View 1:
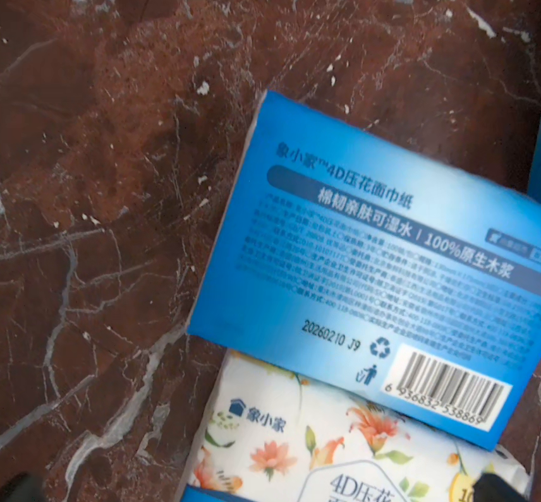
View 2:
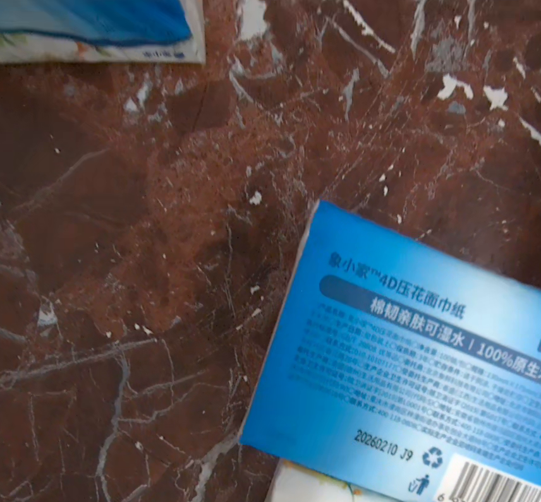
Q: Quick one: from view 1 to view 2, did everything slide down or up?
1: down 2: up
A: 1
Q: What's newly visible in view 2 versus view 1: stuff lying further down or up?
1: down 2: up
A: 2
